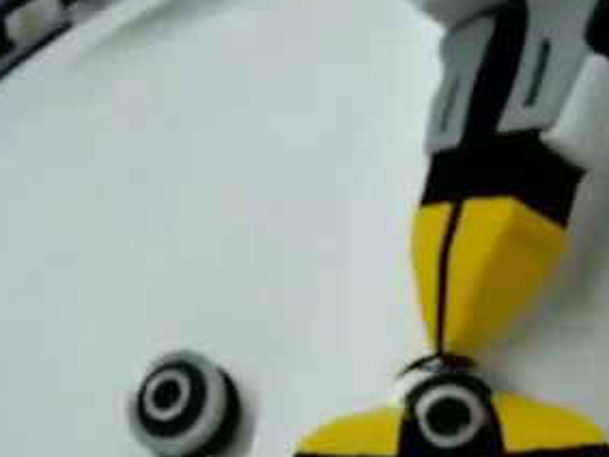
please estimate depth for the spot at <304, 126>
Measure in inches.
11.6 inches

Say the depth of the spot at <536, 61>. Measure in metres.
0.117 metres

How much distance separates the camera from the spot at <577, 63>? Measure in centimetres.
10.2 centimetres

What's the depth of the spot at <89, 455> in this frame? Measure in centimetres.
16.6 centimetres

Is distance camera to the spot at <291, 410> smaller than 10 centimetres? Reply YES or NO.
NO

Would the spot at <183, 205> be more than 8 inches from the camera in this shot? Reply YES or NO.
YES

